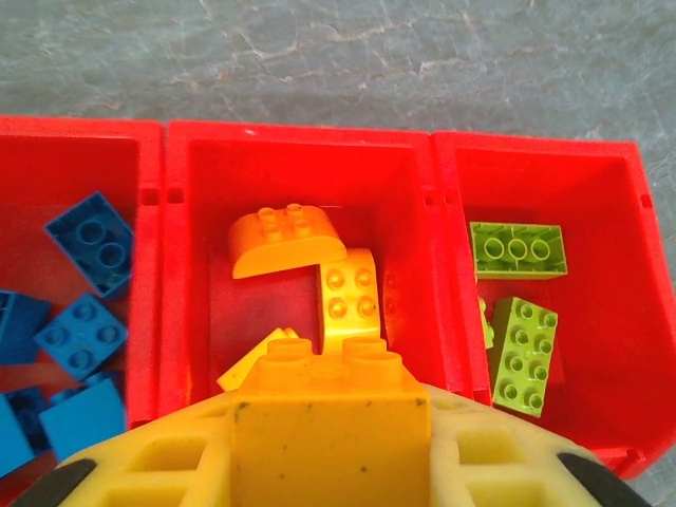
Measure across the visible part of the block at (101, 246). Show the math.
Real size ≈ 3.1 cm
Opposite edges: (77, 266), (127, 226)
Size in the image = √((127 - 77)² + (266 - 226)²) = 64 px
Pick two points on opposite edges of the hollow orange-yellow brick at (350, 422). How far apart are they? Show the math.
Real size ≈ 2.9 cm
Opposite edges: (231, 422), (430, 422)
Size in the image = 430 - 231 = 199 px
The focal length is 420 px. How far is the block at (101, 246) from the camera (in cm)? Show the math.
Distance = focal length × real size / size in the image = 420 × 3.1 / 64 = 20.3 cm
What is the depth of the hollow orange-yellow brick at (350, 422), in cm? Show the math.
Distance = focal length × real size / size in the image = 420 × 2.9 / 199 = 6.1 cm
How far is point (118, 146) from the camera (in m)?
0.174
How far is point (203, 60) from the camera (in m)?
0.271
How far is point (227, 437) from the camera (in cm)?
7.0
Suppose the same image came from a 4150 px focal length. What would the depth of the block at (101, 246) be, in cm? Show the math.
Distance = focal length × real size / size in the image = 4150 × 3.1 / 64 = 201.0 cm
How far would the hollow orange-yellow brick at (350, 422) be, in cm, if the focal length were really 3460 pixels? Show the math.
Distance = focal length × real size / size in the image = 3460 × 2.9 / 199 = 50.4 cm
